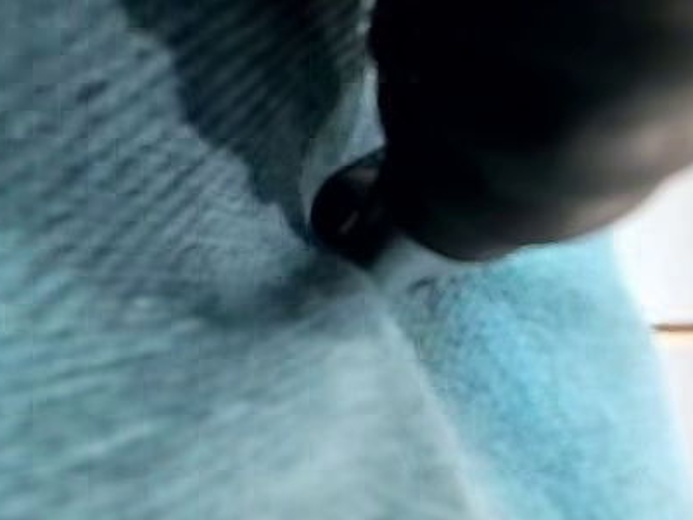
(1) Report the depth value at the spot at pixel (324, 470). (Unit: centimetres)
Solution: 7.7 centimetres
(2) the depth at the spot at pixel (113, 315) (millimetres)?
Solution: 64 millimetres
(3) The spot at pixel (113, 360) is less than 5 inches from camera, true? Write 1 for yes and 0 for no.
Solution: 1
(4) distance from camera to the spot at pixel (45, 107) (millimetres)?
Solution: 60 millimetres
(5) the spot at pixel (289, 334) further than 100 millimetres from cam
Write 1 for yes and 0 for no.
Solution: 0
